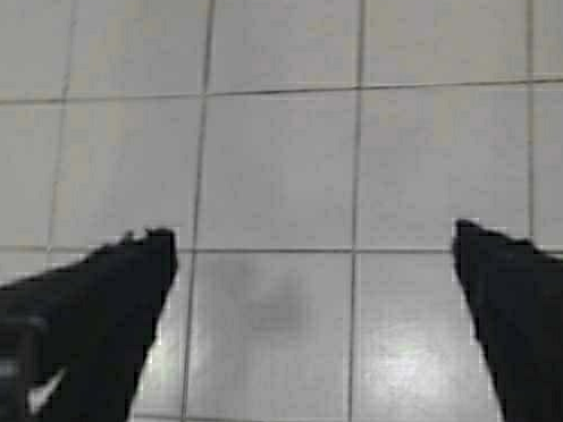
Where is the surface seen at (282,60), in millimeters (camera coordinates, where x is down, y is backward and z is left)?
(-265, -1288, -1)

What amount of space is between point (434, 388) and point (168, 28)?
0.79 meters

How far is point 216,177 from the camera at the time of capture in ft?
4.21

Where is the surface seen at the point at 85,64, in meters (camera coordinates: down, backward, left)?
(-0.276, -1.393, 0.365)

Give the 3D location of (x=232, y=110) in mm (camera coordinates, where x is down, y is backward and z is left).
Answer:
(-177, -1296, 86)

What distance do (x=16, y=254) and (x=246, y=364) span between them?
0.48 metres

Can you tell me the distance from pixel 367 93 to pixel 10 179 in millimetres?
681

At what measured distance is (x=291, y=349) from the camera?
1202 mm

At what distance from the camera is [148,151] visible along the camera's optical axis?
132.8 cm

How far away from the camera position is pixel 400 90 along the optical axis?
1222 millimetres

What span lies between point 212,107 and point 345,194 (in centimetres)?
29.1

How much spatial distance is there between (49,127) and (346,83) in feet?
1.85

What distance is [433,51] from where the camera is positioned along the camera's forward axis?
1219mm

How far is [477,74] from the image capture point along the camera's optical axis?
1.19 m

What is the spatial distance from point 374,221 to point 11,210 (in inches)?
26.50

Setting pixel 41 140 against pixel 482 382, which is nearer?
pixel 482 382

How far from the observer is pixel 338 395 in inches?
46.04

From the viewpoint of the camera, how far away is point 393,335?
1.16 m

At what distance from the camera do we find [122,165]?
1.34 m
